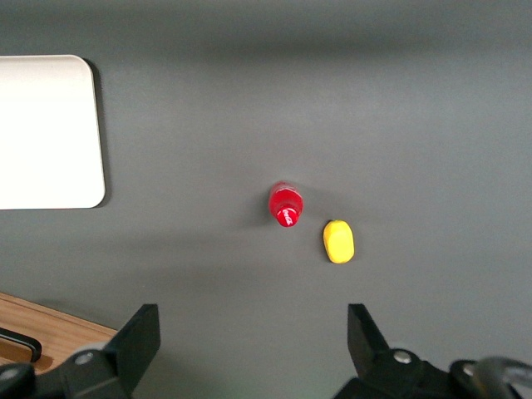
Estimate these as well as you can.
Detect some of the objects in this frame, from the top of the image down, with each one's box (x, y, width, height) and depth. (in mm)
white tray: [0, 55, 105, 154], 577 mm
red bottle: [268, 181, 35, 46], 430 mm
yellow block: [323, 220, 32, 44], 557 mm
wooden drawer: [0, 293, 116, 81], 578 mm

